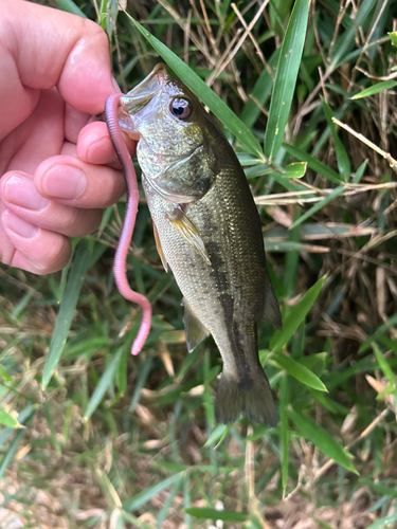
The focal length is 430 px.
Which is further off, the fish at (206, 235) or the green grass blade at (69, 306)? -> green grass blade
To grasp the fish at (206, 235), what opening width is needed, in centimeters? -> 4.1
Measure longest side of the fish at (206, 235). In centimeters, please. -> 14.9
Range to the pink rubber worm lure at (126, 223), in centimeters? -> 16.4
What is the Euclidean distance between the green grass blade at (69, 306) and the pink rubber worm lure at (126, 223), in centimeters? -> 7.8
